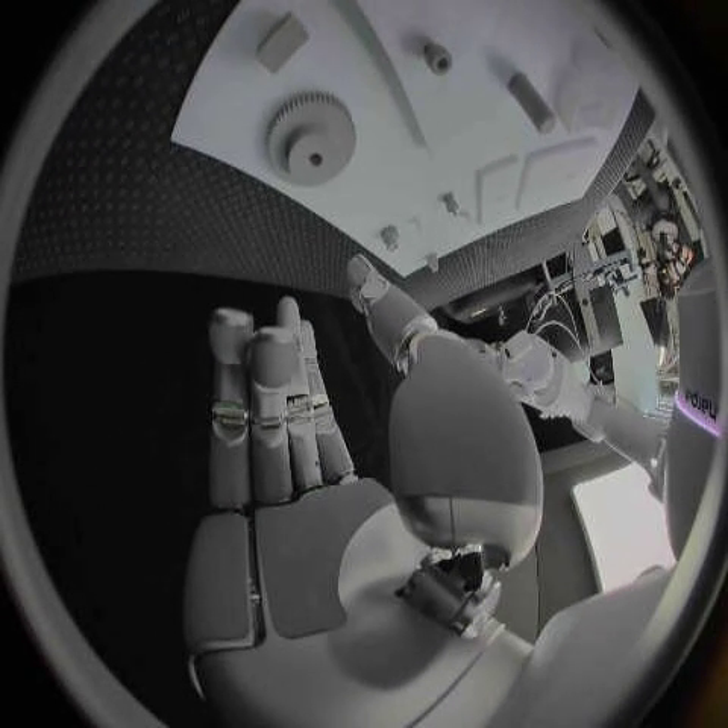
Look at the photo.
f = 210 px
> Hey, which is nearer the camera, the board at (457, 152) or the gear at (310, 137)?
The gear
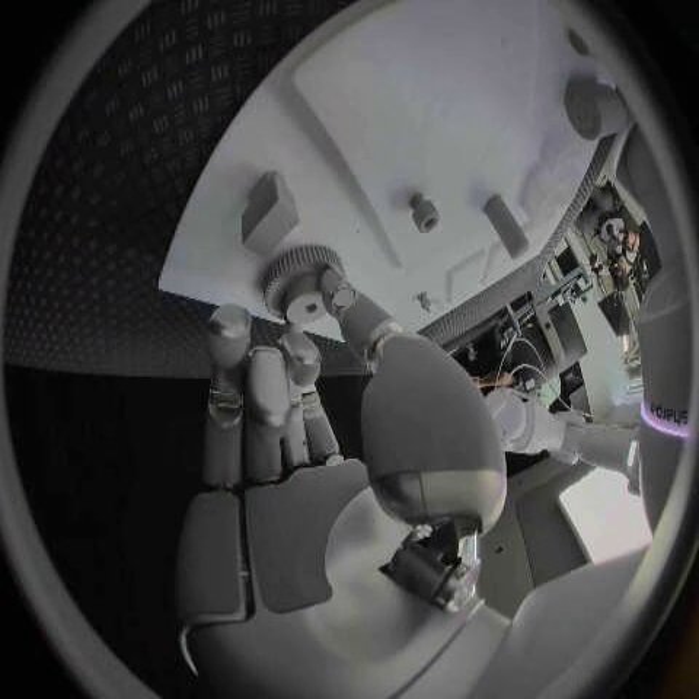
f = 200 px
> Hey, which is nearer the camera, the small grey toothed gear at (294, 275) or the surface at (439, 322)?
The small grey toothed gear at (294, 275)
